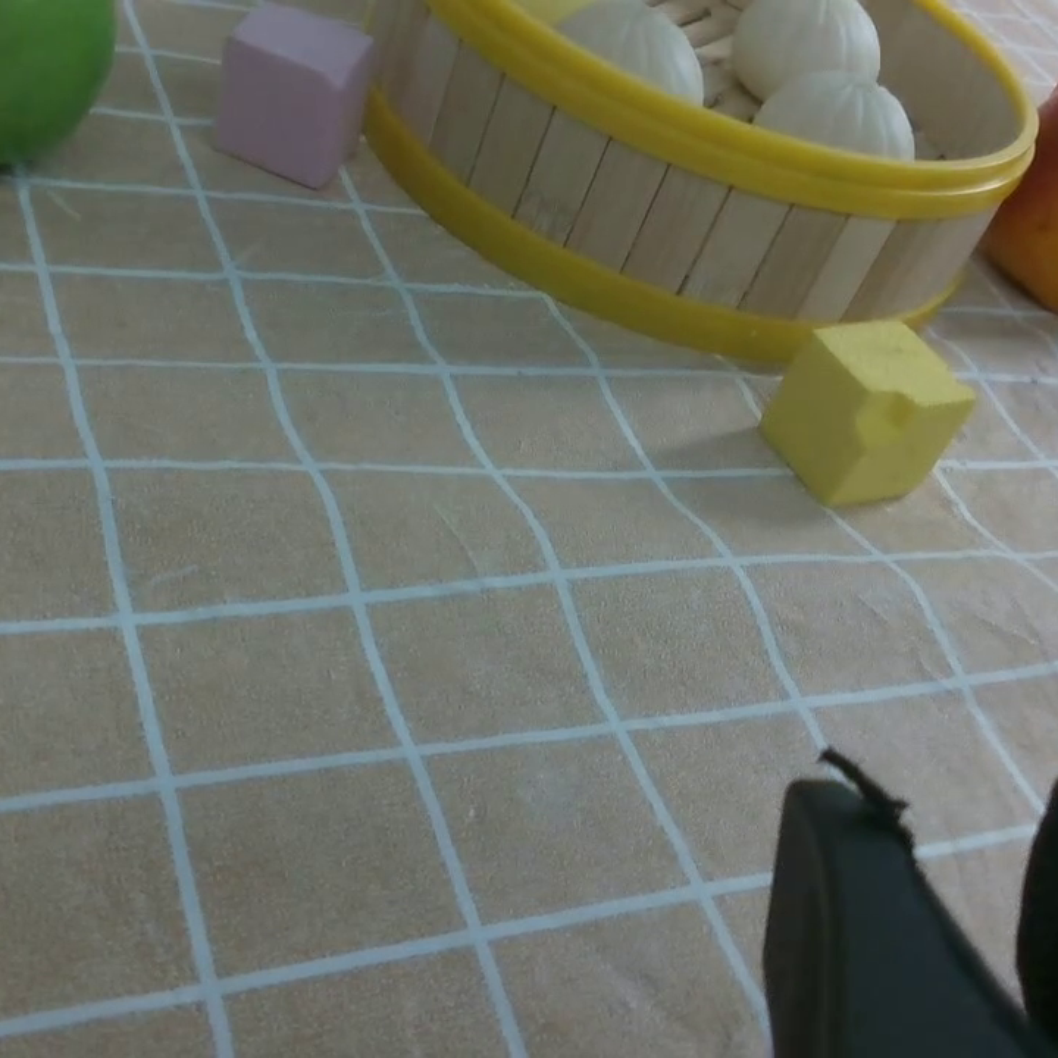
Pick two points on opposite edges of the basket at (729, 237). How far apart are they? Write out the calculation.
True size ≈ 18.2 cm
Opposite edges: (396, 180), (1017, 180)
Apparent size = 1017 - 396 = 621 px
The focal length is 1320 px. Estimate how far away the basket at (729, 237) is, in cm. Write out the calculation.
Distance from the camera = focal length * true size / apparent size = 1320 * 18.2 / 621 = 38.7 cm
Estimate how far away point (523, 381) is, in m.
0.352
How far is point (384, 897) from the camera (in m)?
0.234
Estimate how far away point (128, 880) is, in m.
0.222
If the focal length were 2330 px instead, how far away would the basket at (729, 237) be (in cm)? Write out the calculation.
Distance from the camera = focal length * true size / apparent size = 2330 * 18.2 / 621 = 68.3 cm
